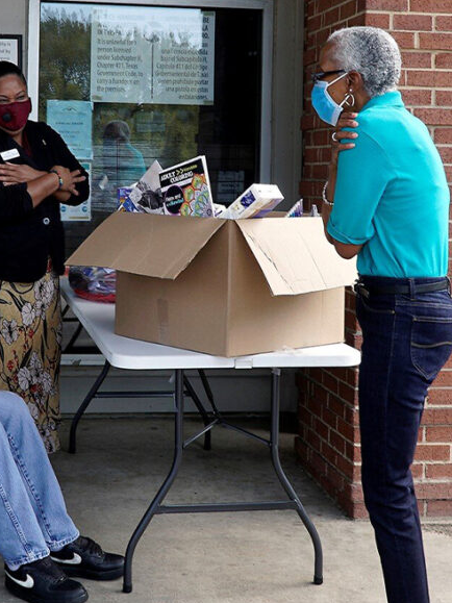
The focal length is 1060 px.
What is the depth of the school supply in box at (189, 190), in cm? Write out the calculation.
Edges: (196, 156), (196, 217)
Physical size ≈ 19.7 cm
Size in the image = 217 − 156 = 61 px
Depth = focal length × physical size / size in the image = 1060 × 19.7 / 61 = 342.3 cm
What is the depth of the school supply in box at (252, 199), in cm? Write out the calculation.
Edges: (220, 216), (283, 196)
Physical size ≈ 20.1 cm
Size in the image = √((283 − 220)² + (216 − 196)²) = 66 px
Depth = focal length × physical size / size in the image = 1060 × 20.1 / 66 = 322.8 cm
